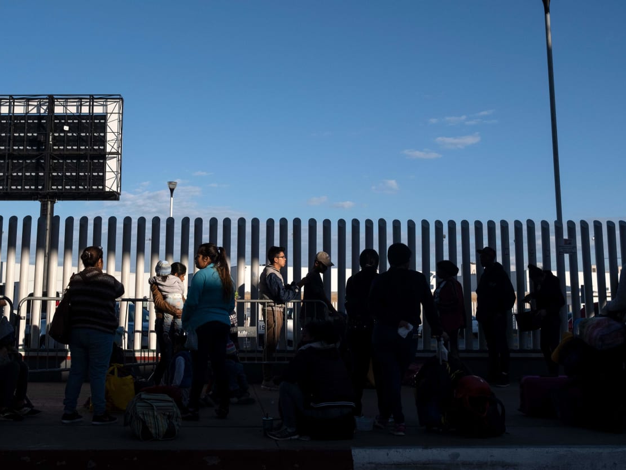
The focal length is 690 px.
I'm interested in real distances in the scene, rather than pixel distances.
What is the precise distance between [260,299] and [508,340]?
169 inches

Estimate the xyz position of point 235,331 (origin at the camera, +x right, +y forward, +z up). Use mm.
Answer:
(-1004, 8838, -1247)

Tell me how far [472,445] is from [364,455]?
928 millimetres

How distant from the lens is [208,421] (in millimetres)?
6811

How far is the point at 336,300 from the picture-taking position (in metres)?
13.6

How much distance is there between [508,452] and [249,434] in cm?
217

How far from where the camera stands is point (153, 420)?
5.61 m

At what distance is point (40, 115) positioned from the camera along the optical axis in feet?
78.7

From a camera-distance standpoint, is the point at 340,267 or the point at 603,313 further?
the point at 340,267

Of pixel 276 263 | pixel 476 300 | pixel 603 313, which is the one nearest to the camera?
pixel 603 313

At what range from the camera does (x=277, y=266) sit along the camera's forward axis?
9.27 meters

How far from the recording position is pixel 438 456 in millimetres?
5366

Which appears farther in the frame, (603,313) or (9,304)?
(9,304)

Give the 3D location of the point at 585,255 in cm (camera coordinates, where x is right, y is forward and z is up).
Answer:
(469, 1213, -35)

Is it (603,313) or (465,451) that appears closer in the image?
(465,451)

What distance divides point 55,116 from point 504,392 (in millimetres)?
19435

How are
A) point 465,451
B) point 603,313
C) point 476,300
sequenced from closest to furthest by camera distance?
point 465,451 < point 603,313 < point 476,300

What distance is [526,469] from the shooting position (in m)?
5.37

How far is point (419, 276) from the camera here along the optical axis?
21.6 ft

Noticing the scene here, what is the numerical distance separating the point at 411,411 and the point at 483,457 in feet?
8.30

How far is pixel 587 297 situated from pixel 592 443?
6646 mm

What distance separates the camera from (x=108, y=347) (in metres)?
6.44

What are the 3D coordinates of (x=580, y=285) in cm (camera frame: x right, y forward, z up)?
(469, 1234, -89)
